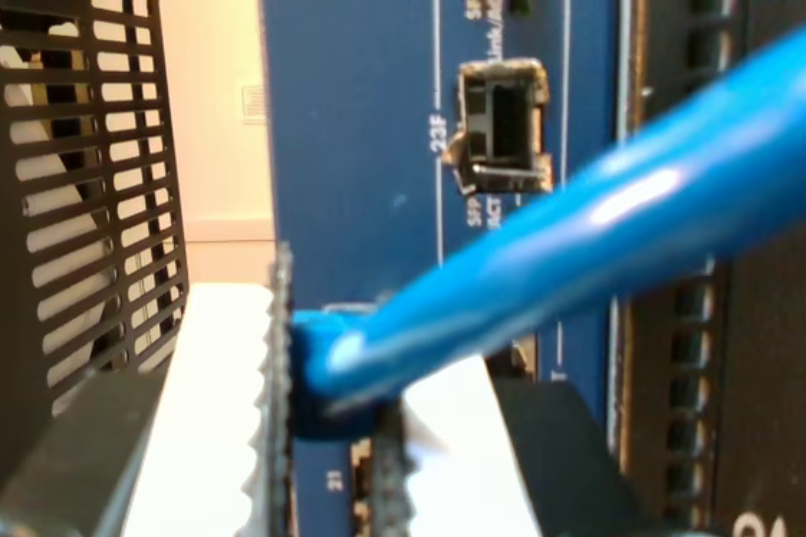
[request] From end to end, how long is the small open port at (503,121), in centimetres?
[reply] Roughly 1.6 centimetres.
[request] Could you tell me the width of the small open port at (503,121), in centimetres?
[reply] Roughly 1.1 centimetres.
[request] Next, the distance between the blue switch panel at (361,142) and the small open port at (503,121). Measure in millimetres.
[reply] Roughly 18 millimetres.
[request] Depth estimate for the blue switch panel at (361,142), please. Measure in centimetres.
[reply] Roughly 11.3 centimetres.
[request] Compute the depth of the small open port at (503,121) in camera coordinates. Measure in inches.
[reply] Roughly 4.3 inches.
